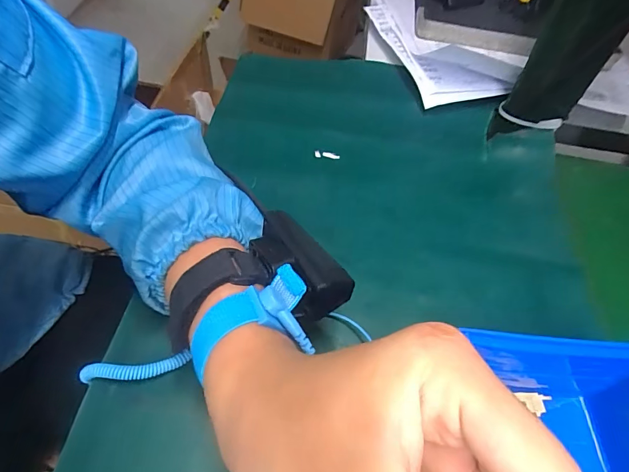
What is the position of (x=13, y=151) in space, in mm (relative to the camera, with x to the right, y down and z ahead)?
(-178, -50, 228)

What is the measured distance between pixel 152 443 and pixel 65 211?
17.1 centimetres

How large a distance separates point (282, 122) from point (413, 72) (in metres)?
0.167

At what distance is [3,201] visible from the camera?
0.663 m

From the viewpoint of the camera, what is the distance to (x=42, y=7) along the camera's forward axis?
9.26 inches

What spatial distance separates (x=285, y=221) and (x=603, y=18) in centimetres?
32.1

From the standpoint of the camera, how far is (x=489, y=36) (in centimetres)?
48.7

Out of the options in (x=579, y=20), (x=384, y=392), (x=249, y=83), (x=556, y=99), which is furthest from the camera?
(x=249, y=83)

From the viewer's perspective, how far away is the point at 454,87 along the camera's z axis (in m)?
0.450

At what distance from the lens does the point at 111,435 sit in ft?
0.784

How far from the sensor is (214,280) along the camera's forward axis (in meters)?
0.203

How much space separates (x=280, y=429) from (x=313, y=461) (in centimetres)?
1.7

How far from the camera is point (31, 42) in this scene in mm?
221

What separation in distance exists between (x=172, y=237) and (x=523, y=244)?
1.002 feet

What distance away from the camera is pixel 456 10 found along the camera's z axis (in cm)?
54.0

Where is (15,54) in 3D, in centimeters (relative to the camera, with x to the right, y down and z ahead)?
(-16.5, -10.0, 21.1)

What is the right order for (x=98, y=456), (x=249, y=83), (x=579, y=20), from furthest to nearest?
(x=249, y=83) > (x=579, y=20) > (x=98, y=456)

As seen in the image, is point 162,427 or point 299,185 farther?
point 299,185

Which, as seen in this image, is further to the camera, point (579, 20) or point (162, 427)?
point (579, 20)

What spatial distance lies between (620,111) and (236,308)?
0.507m

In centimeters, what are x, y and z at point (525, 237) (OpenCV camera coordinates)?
(19.6, 0.1, 36.5)

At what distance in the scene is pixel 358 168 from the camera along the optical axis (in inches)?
15.49

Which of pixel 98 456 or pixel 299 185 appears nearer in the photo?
pixel 98 456
